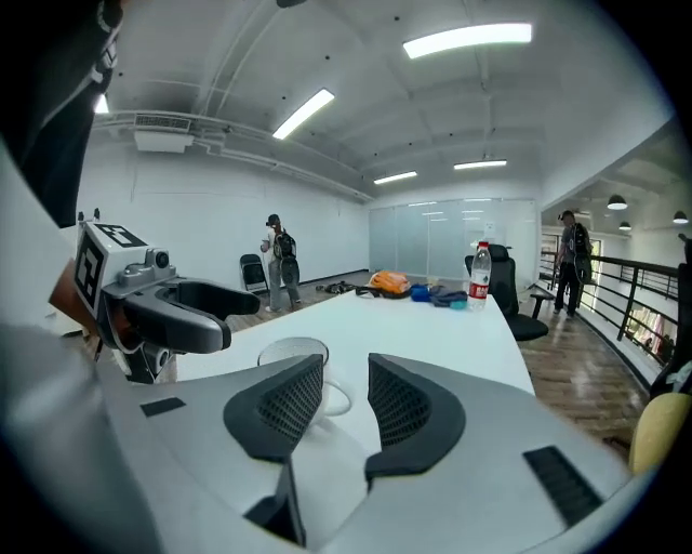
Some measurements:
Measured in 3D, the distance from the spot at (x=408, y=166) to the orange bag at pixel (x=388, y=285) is 5.58 metres.
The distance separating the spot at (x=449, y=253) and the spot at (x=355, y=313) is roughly 4.91 metres.
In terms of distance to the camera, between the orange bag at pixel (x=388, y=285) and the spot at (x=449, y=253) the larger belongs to the spot at (x=449, y=253).
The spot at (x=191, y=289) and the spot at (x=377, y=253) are 5.98 metres apart.
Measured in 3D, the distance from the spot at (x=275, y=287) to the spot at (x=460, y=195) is 5.28 metres.
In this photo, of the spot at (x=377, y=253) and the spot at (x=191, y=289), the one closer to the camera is the spot at (x=191, y=289).
